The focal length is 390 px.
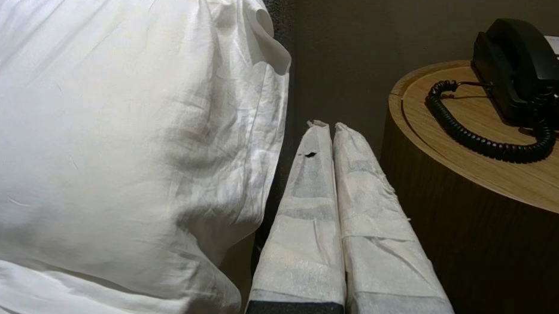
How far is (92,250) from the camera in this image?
0.275 m

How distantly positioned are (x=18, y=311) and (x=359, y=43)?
2.142 feet

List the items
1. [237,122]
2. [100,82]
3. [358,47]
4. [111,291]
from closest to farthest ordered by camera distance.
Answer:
[111,291]
[100,82]
[237,122]
[358,47]

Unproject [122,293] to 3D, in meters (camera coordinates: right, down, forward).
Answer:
(-0.110, 0.097, 0.279)

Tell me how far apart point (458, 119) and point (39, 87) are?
0.444 m

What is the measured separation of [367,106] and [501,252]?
0.491 m

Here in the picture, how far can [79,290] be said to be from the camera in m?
0.276

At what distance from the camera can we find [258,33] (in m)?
0.445

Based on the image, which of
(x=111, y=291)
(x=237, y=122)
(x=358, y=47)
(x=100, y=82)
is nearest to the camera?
(x=111, y=291)

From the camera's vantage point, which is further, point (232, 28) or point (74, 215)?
point (232, 28)

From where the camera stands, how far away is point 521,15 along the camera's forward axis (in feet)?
2.147

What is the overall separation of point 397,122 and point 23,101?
376 millimetres

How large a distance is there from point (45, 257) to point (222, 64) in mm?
260

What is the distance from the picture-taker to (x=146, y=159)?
1.000 ft

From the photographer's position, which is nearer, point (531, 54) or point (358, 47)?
point (531, 54)

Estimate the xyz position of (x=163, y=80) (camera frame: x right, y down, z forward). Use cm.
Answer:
(-10.6, -7.2, 36.6)

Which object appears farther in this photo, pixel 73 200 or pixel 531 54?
pixel 531 54

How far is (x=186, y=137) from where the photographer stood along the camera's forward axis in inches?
13.37

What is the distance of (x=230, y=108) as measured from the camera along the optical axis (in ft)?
1.412

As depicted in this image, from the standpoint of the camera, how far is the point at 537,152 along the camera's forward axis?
383 mm

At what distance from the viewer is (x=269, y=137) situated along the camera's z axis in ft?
1.466

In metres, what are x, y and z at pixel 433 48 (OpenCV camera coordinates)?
(0.294, -0.206, 0.713)

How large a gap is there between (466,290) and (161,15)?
45.3 cm
